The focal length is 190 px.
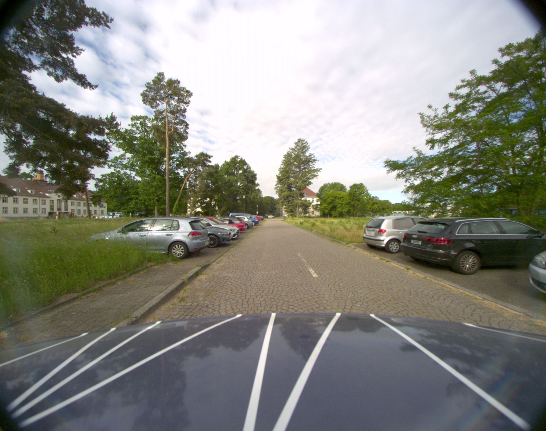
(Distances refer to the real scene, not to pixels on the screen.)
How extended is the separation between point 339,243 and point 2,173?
1672 cm

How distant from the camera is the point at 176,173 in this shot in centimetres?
5355

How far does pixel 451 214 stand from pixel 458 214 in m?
0.27

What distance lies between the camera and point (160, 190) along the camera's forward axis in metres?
48.7

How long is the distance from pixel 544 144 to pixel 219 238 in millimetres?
14036

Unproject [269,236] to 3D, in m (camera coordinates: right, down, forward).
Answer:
(-0.33, 1.46, 14.55)

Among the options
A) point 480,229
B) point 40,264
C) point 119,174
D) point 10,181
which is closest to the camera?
point 40,264

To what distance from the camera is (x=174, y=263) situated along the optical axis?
635 cm

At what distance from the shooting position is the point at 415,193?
9.81 m

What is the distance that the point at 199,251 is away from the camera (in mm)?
6885

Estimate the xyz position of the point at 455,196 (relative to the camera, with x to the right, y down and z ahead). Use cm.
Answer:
(809, -93, 854)

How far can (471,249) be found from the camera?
4.74 m

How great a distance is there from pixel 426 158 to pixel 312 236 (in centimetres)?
911

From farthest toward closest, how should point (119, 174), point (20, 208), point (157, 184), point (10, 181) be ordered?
1. point (20, 208)
2. point (119, 174)
3. point (157, 184)
4. point (10, 181)

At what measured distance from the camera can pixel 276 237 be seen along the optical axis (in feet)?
48.1

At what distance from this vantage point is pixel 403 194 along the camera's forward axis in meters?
9.63

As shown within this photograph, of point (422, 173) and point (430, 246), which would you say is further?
point (422, 173)

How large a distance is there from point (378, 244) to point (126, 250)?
857 cm

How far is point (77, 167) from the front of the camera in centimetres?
724

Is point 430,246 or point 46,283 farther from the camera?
point 430,246

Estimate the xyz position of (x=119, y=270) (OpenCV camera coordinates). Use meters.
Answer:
(-3.65, 1.25, 4.53)

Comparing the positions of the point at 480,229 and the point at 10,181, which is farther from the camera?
the point at 10,181

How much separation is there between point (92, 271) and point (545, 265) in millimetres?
8848
